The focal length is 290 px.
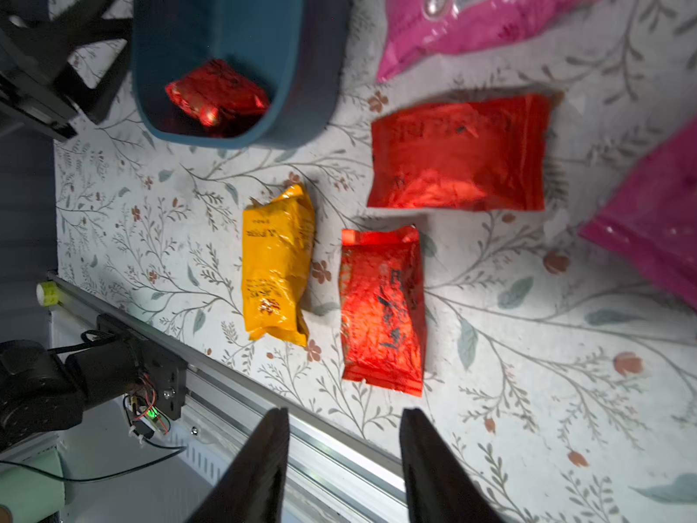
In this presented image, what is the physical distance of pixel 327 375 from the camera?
244 mm

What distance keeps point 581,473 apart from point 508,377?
0.057 m

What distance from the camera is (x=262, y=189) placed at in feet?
0.855

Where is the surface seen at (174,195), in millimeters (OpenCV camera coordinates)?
(-192, -68, 321)

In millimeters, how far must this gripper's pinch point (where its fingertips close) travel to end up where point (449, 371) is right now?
122

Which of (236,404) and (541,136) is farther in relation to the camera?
(236,404)

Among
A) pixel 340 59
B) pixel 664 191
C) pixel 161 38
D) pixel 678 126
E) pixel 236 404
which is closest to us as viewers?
pixel 664 191

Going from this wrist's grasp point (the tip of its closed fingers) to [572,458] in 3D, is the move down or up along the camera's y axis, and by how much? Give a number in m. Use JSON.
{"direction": "down", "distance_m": 0.054}

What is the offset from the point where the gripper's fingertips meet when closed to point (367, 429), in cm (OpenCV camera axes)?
(1.4, 7.2, 13.3)

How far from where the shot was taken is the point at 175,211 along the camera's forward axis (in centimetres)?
32.2

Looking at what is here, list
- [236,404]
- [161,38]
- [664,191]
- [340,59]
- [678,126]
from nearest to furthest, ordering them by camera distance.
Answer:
[664,191] < [678,126] < [340,59] < [161,38] < [236,404]

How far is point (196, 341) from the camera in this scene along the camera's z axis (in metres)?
0.323

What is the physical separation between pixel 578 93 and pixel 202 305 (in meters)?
0.343

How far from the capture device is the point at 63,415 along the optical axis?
0.967 ft

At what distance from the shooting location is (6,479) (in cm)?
50.1

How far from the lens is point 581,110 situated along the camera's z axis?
15.2 centimetres

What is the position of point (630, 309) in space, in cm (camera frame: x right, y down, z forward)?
(14.3, 2.3, 15.0)

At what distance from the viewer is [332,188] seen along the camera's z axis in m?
0.228

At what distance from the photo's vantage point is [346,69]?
0.212m

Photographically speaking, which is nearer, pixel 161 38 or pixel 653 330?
pixel 653 330

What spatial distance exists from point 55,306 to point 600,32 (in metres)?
0.762

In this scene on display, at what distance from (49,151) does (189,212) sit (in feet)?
1.292

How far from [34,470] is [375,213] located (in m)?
0.758

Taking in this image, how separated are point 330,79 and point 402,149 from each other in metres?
0.073

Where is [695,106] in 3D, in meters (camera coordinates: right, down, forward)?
(0.158, -0.066, 0.133)

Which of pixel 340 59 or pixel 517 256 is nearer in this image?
pixel 517 256

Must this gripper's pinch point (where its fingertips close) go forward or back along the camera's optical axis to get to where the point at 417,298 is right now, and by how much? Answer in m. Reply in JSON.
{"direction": "forward", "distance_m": 0.097}
